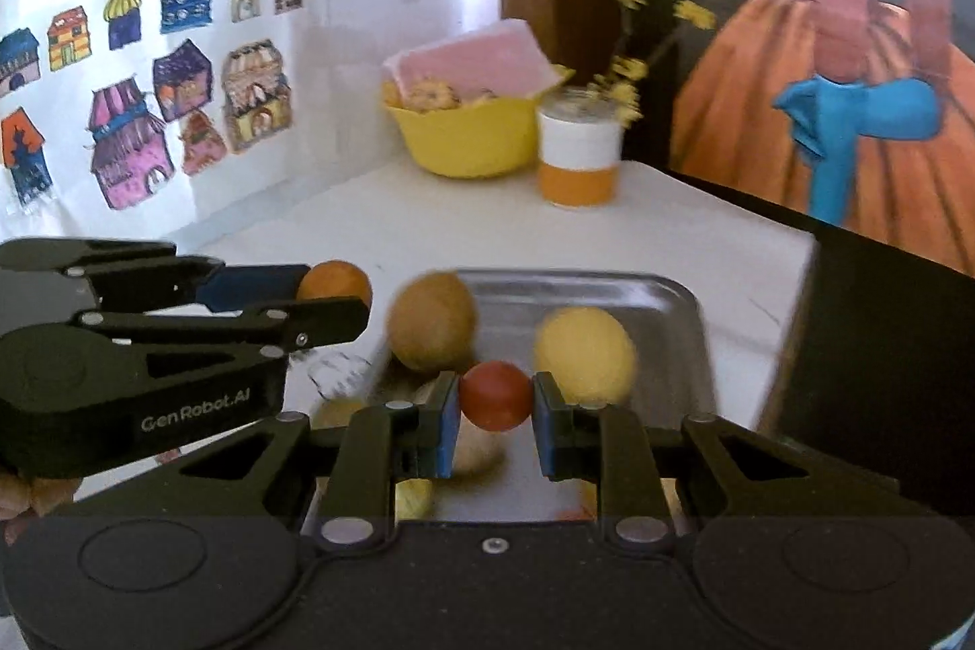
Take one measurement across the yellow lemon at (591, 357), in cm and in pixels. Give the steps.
True span: about 5.5 cm
Edge pixels: (534, 357), (637, 357)
Span in pixels = 637 - 534 = 103 px
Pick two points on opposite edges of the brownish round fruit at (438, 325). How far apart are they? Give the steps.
True span: about 5.6 cm
Edge pixels: (386, 325), (477, 325)
Span in pixels = 477 - 386 = 91 px
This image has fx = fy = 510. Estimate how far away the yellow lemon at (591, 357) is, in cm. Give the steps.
Depth = focal length * true span / span in pixels = 510 * 5.5 / 103 = 27.2 cm
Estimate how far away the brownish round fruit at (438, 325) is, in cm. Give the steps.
Depth = focal length * true span / span in pixels = 510 * 5.6 / 91 = 31.4 cm
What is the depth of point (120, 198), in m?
0.359
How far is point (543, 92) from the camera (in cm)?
48.4
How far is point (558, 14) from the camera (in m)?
0.571
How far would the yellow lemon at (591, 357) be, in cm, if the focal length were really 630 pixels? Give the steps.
Depth = focal length * true span / span in pixels = 630 * 5.5 / 103 = 33.6 cm
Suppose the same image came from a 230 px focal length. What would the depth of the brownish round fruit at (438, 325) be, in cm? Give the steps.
Depth = focal length * true span / span in pixels = 230 * 5.6 / 91 = 14.2 cm
